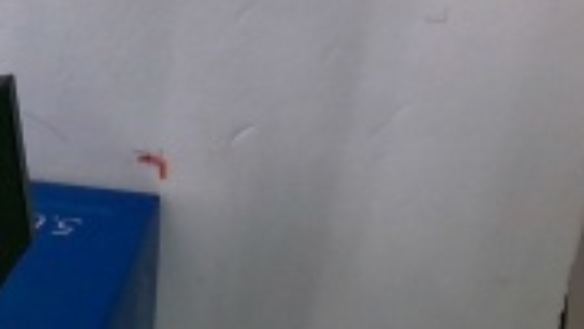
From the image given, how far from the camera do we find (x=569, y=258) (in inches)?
9.77

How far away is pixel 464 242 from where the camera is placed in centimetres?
24.5

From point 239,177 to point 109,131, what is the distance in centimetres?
4.5

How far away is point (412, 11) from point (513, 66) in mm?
38

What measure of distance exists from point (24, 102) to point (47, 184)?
28 mm

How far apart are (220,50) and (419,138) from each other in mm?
70

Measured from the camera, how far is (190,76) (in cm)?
22.3

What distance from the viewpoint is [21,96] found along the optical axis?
225 mm

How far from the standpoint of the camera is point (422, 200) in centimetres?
23.9

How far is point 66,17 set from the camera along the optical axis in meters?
0.216

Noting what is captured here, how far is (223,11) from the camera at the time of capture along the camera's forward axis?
215 mm

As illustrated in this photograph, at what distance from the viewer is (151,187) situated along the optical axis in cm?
23.7

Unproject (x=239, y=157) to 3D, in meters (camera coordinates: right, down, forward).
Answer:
(-0.017, -0.003, 0.234)

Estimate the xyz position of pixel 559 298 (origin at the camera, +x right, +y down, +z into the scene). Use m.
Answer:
(0.094, 0.047, 0.254)

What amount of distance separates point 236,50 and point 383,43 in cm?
4.6

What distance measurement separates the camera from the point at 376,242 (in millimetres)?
245

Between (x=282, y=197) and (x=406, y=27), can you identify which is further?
(x=282, y=197)

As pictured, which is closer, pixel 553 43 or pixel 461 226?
pixel 553 43

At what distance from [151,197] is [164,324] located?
50 mm

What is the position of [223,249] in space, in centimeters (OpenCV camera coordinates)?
(-2.3, 2.8, 24.6)
